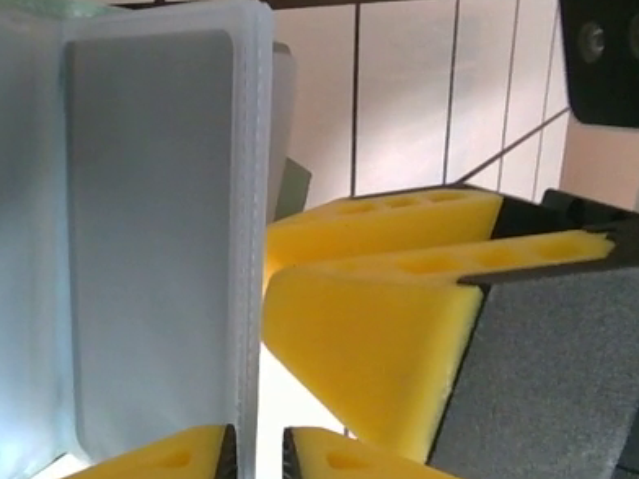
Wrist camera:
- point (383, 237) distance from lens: 0.16 meters
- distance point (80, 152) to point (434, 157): 0.23 meters
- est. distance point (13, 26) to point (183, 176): 0.05 meters
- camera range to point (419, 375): 0.11 meters
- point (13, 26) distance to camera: 0.12 meters
